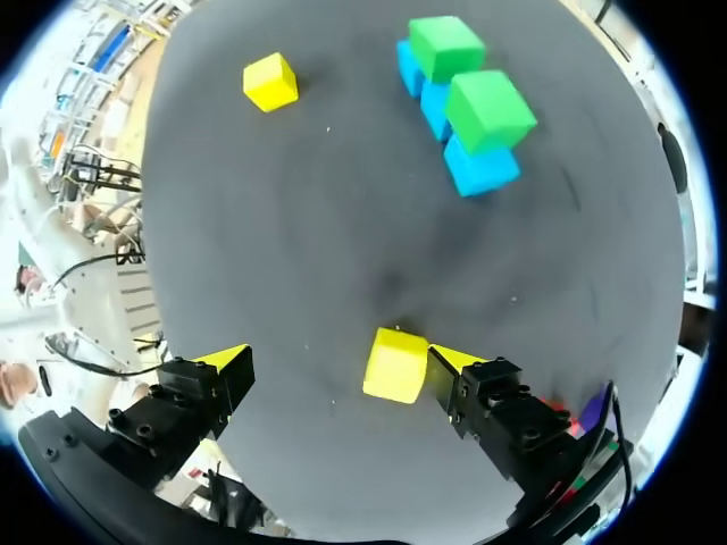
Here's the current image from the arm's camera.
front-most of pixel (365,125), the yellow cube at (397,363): the yellow cube at (397,363)
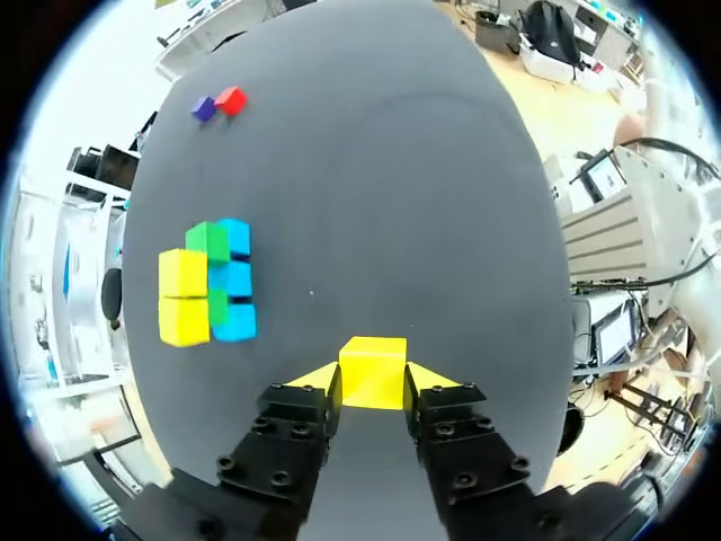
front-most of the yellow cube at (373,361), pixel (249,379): the yellow cube at (373,361)
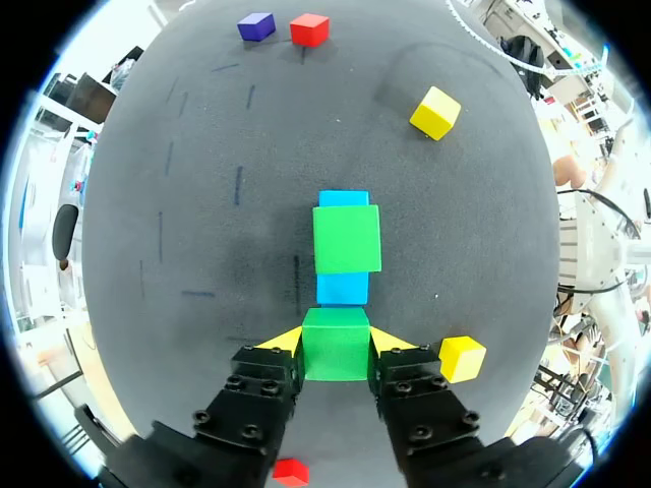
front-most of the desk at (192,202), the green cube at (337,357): the green cube
